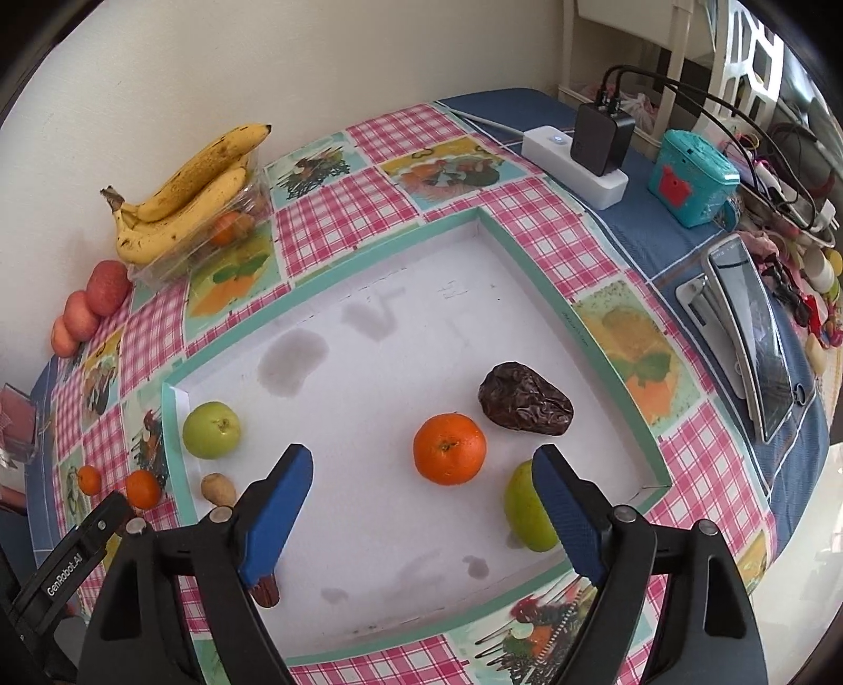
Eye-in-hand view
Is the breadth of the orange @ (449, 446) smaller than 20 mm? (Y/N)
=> N.
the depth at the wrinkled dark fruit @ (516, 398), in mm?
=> 160 mm.
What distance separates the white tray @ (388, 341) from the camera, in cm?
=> 22 cm.
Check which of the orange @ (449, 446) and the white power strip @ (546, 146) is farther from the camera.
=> The white power strip.
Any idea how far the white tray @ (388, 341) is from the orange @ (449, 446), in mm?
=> 91 mm.
